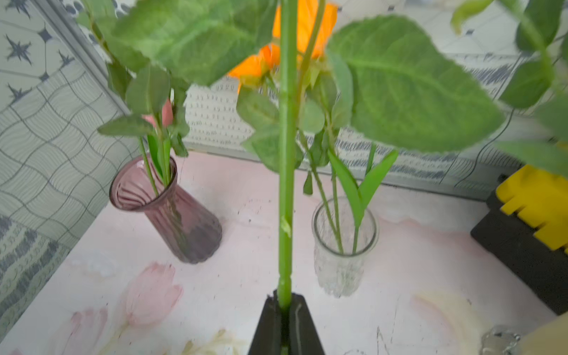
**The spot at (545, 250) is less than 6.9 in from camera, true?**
No

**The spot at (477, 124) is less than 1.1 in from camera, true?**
No

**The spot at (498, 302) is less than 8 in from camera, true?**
No

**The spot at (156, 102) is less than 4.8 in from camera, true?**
No

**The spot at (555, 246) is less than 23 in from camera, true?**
Yes

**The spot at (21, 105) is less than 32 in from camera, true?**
Yes

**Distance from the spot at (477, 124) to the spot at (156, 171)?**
My estimate is 14.9 in.

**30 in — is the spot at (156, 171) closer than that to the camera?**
Yes

